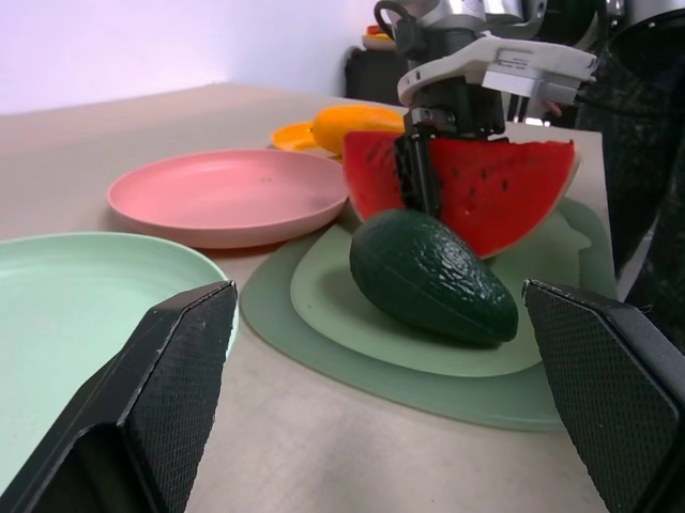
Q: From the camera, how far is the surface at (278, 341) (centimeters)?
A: 21.0 centimeters.
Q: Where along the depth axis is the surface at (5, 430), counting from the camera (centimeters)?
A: 15.7 centimeters.
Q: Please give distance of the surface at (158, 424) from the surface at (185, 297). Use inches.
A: 1.1 inches.
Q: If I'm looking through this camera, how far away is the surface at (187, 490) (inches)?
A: 2.8 inches.
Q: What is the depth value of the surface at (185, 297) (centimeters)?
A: 8.3 centimeters.
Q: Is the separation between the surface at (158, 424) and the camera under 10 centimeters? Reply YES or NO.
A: YES.
